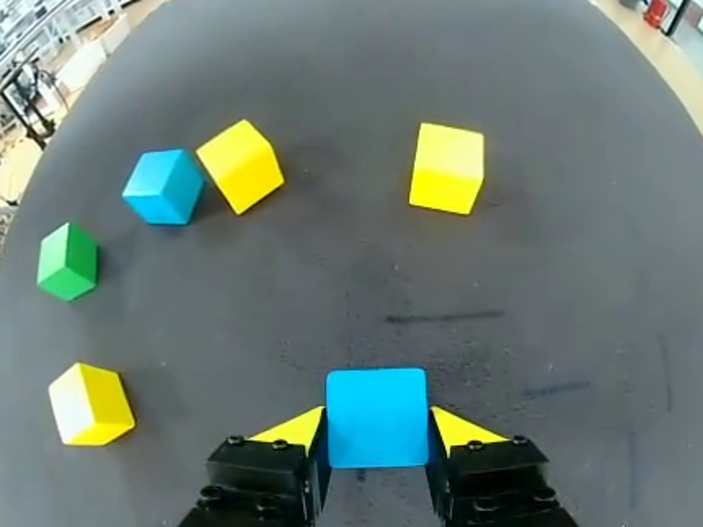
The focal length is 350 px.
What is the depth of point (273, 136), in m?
0.183
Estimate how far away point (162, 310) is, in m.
0.144
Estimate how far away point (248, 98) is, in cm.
19.7
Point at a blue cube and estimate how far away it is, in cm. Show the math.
Position in the image: (375, 418)
Edges: (328, 419), (428, 417)
Size in pixels = √((428 - 328)² + (419 - 417)²) = 100 px
True size ≈ 3.0 cm
Depth = focal length × true size / size in pixels = 350 × 3.0 / 100 = 10.5 cm
